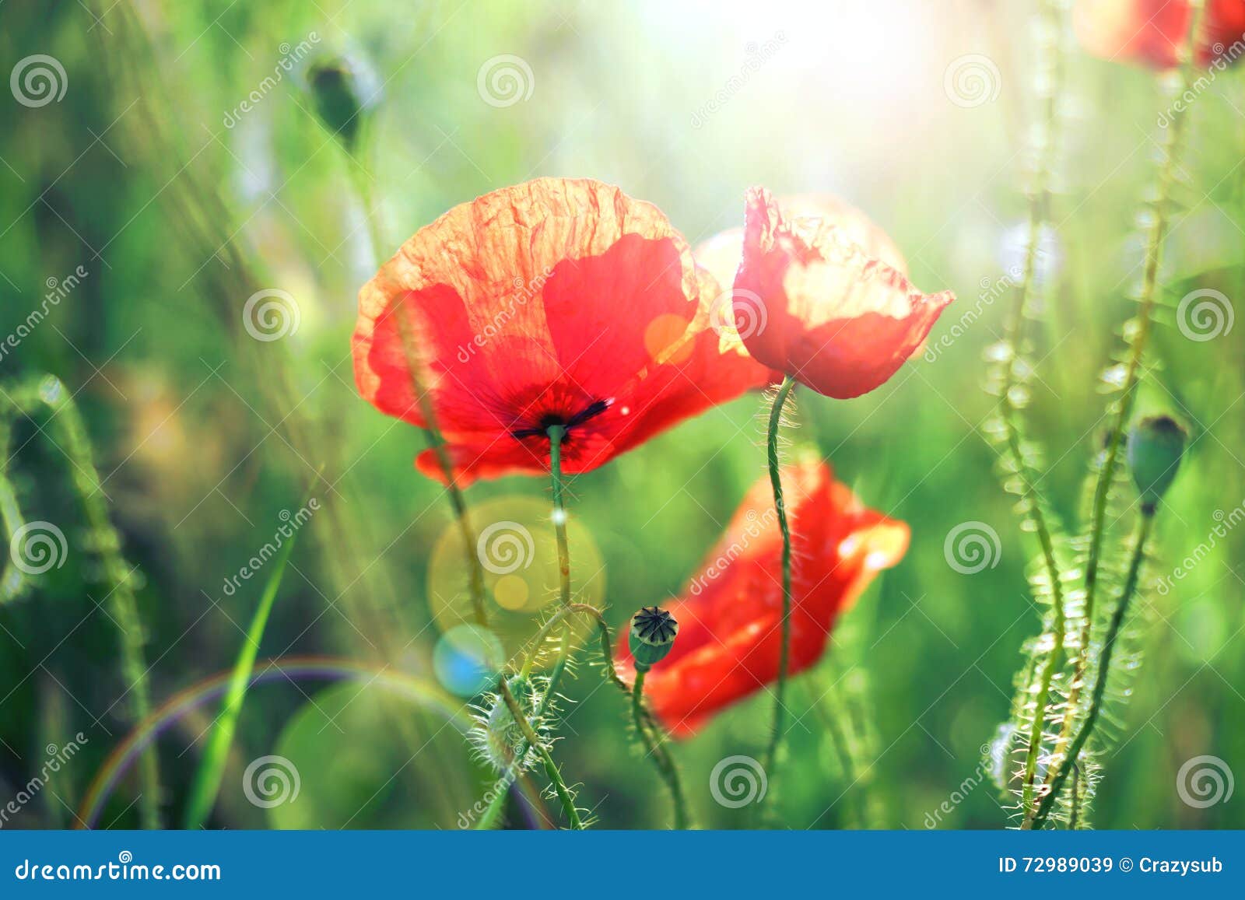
**Is the poppy seed pod near (x=1155, y=457) out past 0.4 m from the camera? Yes or no?**
no

**Need the closer of the point at (x=1236, y=508) and the spiky green plant stalk near (x=1124, y=393) to the camera.**
the spiky green plant stalk near (x=1124, y=393)

**Of the two, the red poppy flower near (x=545, y=327) and the point at (x=418, y=705), which is closest to the camera?**
the red poppy flower near (x=545, y=327)

**camera to the point at (x=802, y=378) distance pls**
0.251 m

**The point at (x=569, y=411) is how far from the camera?**
0.272 m

**Estimate, in the real 3D scene, the distance from the spiky green plant stalk near (x=1124, y=393) to the point at (x=802, y=378).**
0.054 m

